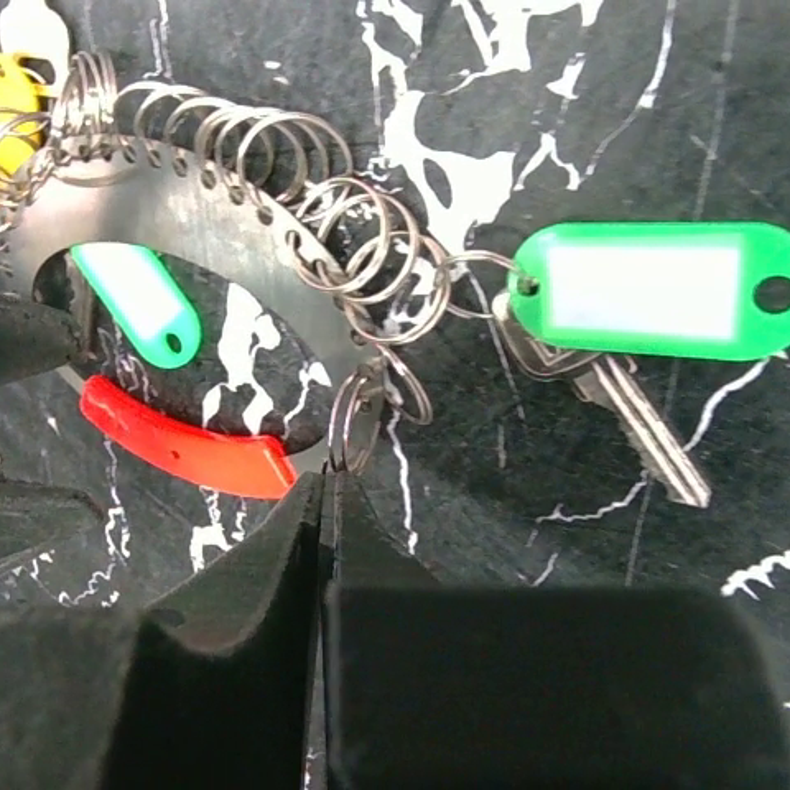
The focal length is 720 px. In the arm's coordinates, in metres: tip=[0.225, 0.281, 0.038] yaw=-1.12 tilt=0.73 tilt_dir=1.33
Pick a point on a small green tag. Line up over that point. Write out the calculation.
Small green tag: at (670, 288)
Where the gripper would land: (376, 446)
Gap right in the picture ≈ 0.057 m
Gap up in the picture ≈ 0.047 m
Picture right, in the arm's axes = (cos(yaw), sin(yaw)) = (cos(-1.12), sin(-1.12)) = (0.436, -0.900)
Picture up, in the arm's axes = (-sin(yaw), cos(yaw)) = (0.900, 0.436)
Move = gap right × picture right + gap up × picture up = 0.057 × (0.436, -0.900) + 0.047 × (0.900, 0.436) = (0.067, -0.031) m
Goal = tip + move = (0.225, 0.281) + (0.067, -0.031) = (0.292, 0.250) m
Distance to move = √(0.067² + (-0.031)²) = 0.074 m
Lined up before the move (within 0.02 m)? 0.074 ≥ 0.02, so no
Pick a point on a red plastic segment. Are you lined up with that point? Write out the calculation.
Red plastic segment: at (239, 464)
Where the gripper would land: (376, 446)
Gap right in the picture ≈ -0.040 m
Gap up in the picture ≈ -0.016 m
Picture right, in the arm's axes = (cos(yaw), sin(yaw)) = (cos(-1.12), sin(-1.12)) = (0.436, -0.900)
Picture up, in the arm's axes = (-sin(yaw), cos(yaw)) = (0.900, 0.436)
Move = gap right × picture right + gap up × picture up = -0.040 × (0.436, -0.900) + (-0.016) × (0.900, 0.436) = (-0.032, 0.029) m
Goal = tip + move = (0.225, 0.281) + (-0.032, 0.029) = (0.193, 0.310) m
Distance to move = √((-0.032)² + 0.029²) = 0.043 m
Lined up (within 0.02 m)? 0.043 ≥ 0.02, so no
